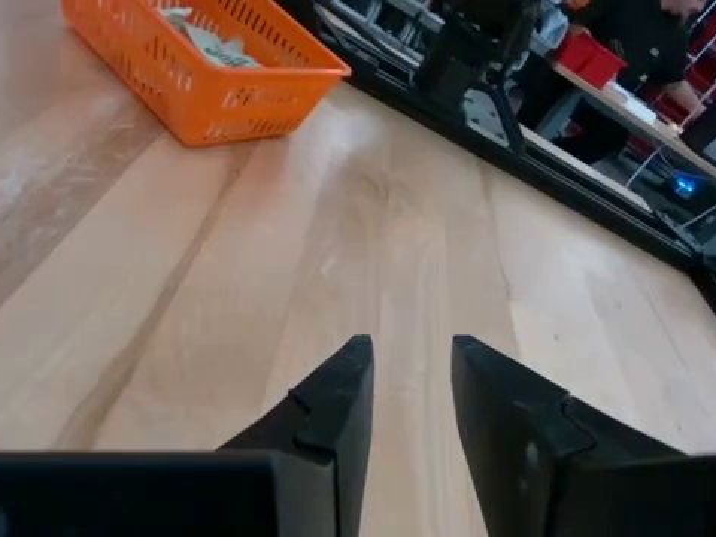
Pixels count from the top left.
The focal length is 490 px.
### Where along the depth axis is the point at <132, 148>, counting from the camera? Roughly is fine.
10 in

### Where along the depth axis is the point at <457, 279>, counting from the camera? Roughly is fine.
12 in

### Where along the depth axis is the point at <152, 410>, counting from the camera? Roughly is fine.
6 in

### Where along the depth axis is the point at <657, 123>, counting from the camera? Roughly is fine.
82 in

### Where along the depth axis is the point at <409, 491>, counting from the camera? Roughly is fine.
7 in

